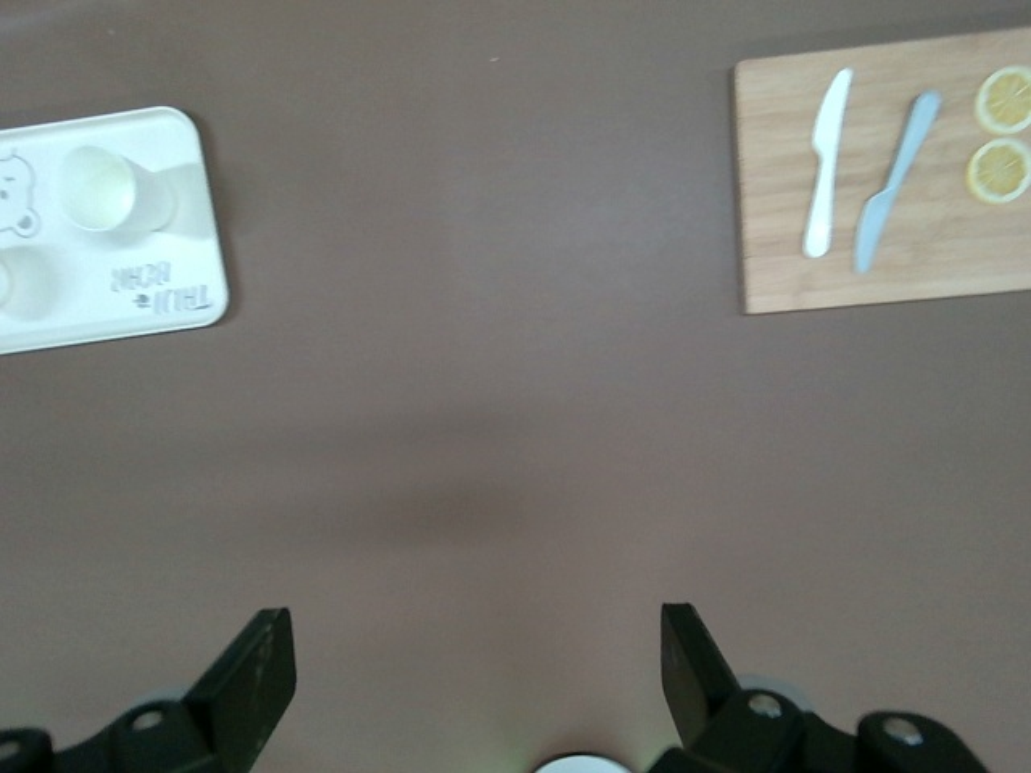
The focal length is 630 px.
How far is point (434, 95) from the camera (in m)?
0.610
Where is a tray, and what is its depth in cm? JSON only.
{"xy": [84, 285], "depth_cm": 65.0}
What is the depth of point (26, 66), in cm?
62.5
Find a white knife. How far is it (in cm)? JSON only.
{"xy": [832, 111], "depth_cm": 58.5}
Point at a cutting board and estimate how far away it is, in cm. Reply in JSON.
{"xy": [951, 245], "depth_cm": 60.0}
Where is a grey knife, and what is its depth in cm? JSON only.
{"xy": [878, 205], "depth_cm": 59.5}
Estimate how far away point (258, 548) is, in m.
0.685
